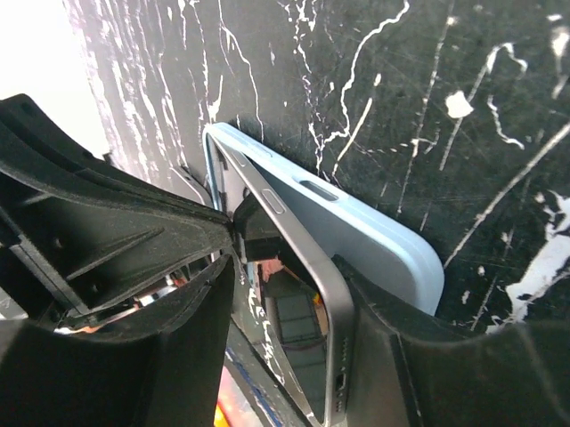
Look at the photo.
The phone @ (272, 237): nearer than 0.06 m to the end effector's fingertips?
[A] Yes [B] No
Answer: A
